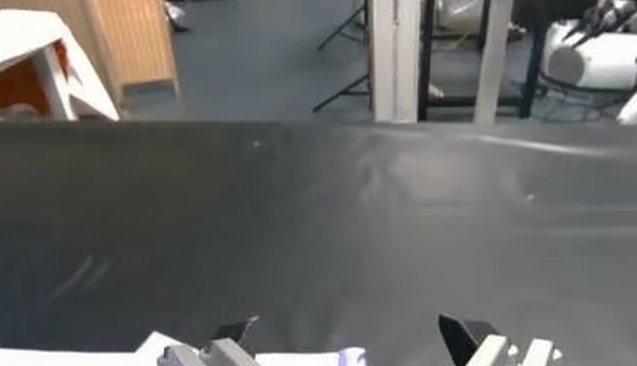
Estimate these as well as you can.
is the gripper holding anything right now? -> it doesn't seem to be holding anything.
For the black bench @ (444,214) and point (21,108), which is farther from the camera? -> Point (21,108)
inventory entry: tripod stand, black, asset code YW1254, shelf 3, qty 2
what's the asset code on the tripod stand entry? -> YW1254
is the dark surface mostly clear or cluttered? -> mostly clear
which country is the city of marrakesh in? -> marrakesh is in morocco.
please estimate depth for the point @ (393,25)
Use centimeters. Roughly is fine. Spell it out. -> One hundred seventeen centimetres
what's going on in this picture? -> a robot's gripper fingers poke in at the bottom over a wide dark surface, with a grey floor, stands and other equipment in the background.
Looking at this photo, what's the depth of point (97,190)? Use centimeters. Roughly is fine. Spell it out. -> Forty-eight centimetres
